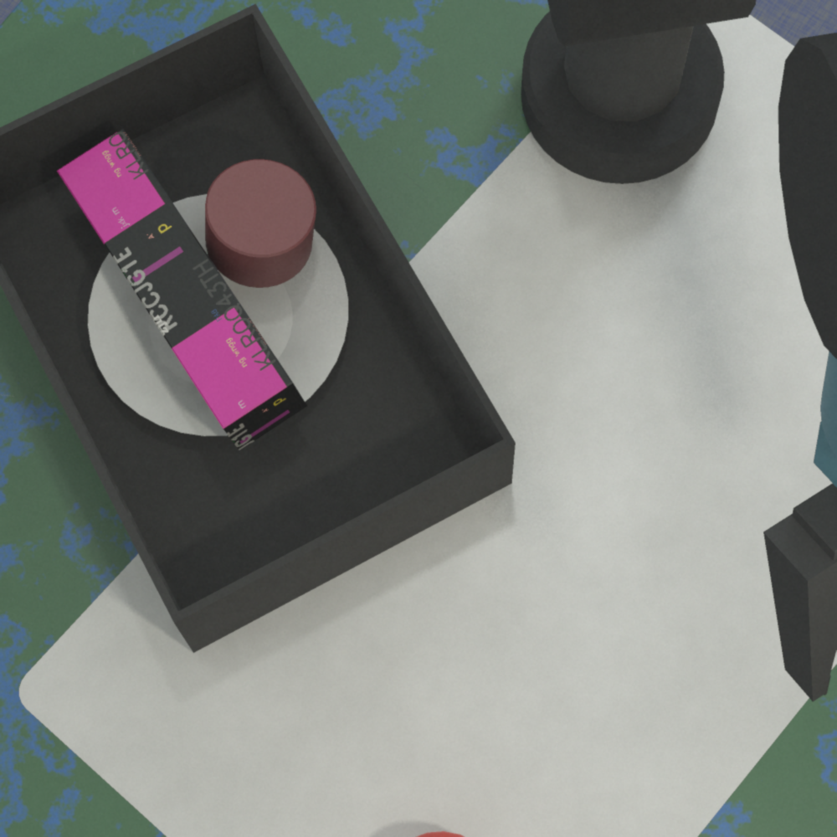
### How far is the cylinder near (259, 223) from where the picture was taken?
105.8 cm

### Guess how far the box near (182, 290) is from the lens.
105.1 cm

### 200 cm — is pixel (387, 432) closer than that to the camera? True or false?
True

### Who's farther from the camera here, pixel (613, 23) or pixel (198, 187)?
Pixel (198, 187)

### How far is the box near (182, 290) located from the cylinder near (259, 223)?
5.7 cm

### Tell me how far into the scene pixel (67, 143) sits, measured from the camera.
111.5 cm

